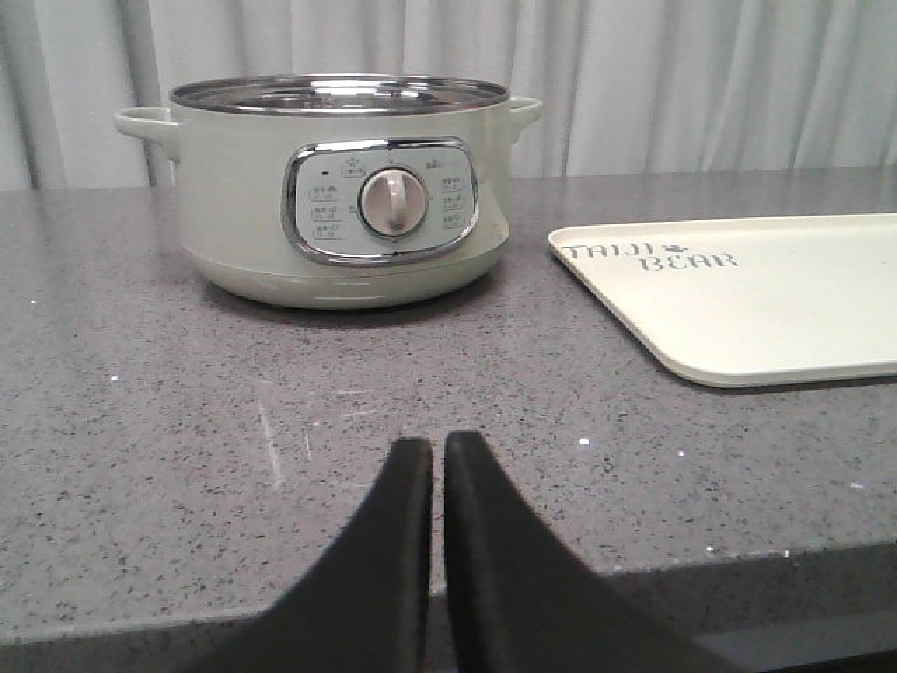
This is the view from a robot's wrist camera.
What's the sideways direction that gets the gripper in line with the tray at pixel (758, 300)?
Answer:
right
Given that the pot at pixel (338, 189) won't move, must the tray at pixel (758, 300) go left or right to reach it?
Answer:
left
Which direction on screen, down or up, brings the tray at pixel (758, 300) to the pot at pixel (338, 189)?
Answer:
up
